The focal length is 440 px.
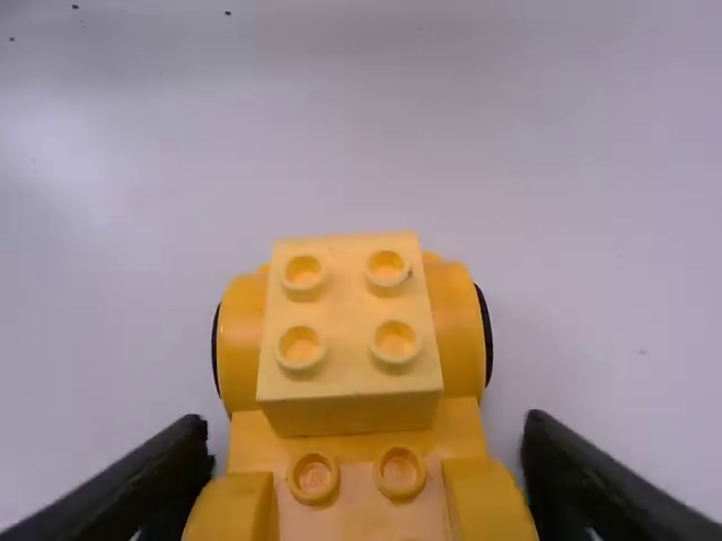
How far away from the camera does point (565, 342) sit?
120 mm

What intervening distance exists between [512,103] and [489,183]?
0.06 metres

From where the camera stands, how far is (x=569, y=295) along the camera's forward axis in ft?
0.42

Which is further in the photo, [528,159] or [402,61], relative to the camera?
[402,61]

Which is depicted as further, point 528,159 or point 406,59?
point 406,59

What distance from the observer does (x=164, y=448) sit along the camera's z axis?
7.7cm

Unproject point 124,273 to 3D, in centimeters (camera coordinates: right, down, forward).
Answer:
(-7.7, -0.1, 14.3)

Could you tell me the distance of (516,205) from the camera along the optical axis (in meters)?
0.15

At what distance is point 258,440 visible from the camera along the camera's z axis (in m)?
0.09

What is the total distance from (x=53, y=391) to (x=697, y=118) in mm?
250

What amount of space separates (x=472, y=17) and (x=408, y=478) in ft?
0.84

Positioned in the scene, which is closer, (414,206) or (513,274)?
(513,274)

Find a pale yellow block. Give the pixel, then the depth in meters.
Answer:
(350,337), 0.077 meters

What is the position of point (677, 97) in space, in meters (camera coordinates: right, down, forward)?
(0.138, -0.078, 0.191)

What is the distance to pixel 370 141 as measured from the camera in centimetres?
18.1

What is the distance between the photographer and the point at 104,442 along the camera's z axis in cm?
10.9

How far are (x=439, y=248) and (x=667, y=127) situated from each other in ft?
0.38

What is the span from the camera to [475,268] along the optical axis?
0.14 m
